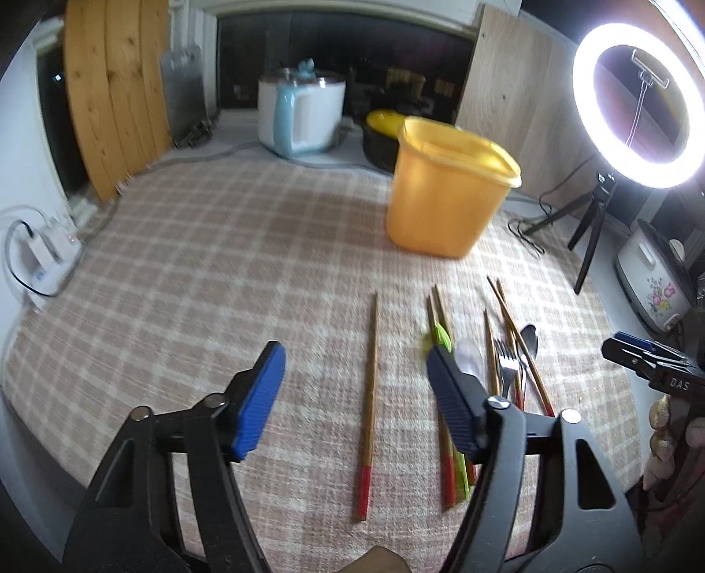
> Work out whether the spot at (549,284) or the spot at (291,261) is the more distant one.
The spot at (549,284)
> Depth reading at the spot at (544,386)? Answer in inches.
9.0 inches
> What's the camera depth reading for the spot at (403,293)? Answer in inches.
11.6 inches
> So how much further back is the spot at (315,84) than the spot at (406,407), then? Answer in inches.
6.1 inches
